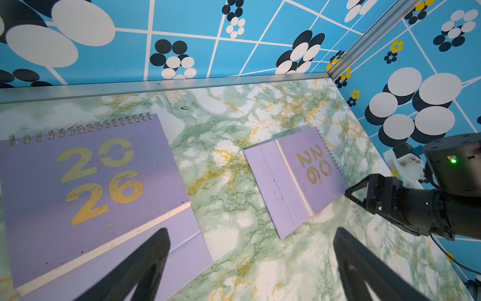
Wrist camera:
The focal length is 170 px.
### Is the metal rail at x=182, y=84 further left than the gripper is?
yes

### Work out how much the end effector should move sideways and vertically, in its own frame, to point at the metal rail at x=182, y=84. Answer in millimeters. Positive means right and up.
[-129, 32]

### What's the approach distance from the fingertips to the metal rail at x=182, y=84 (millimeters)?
279

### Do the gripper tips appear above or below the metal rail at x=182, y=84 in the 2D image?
below

